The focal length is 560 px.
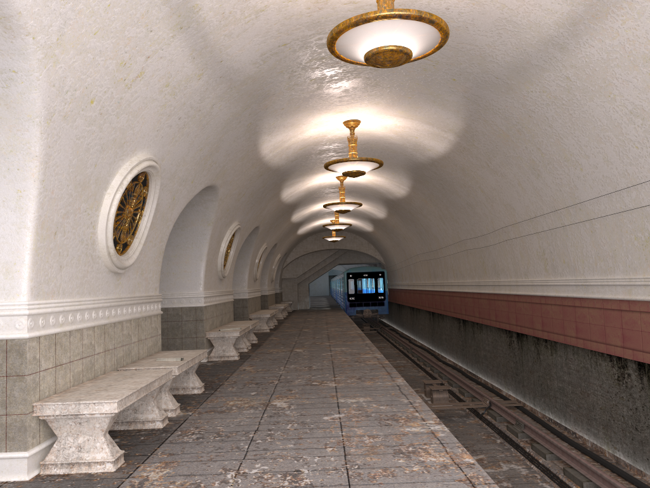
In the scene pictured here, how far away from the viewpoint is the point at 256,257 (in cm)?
1710

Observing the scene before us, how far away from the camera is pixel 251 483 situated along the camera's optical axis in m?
3.67

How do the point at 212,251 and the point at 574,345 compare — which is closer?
the point at 574,345

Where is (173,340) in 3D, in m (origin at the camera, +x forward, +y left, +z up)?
(9.92, 2.67, -1.71)

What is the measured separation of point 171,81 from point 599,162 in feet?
15.3

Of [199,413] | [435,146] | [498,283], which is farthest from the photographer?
[498,283]

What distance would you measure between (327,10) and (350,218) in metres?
17.7

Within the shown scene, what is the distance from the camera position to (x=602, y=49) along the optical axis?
5.02 meters

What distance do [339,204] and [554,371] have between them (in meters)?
6.75

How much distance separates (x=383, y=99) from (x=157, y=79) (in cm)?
426

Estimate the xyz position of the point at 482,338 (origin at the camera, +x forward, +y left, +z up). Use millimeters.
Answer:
(12734, -3554, -2132)

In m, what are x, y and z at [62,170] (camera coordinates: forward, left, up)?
(4.23, 1.97, 0.55)

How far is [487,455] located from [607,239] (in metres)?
3.32

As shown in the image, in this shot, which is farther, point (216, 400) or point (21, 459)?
point (216, 400)

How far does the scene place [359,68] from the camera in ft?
23.6

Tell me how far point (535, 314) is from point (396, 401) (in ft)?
13.9

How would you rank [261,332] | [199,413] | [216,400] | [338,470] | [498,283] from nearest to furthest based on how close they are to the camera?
1. [338,470]
2. [199,413]
3. [216,400]
4. [498,283]
5. [261,332]

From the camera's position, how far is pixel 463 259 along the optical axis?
1350 cm

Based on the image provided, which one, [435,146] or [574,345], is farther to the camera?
[435,146]

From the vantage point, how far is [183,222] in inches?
382

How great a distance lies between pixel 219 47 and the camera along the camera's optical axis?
17.4ft

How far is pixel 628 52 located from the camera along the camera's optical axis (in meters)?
4.82

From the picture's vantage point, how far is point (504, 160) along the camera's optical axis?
8.43 meters
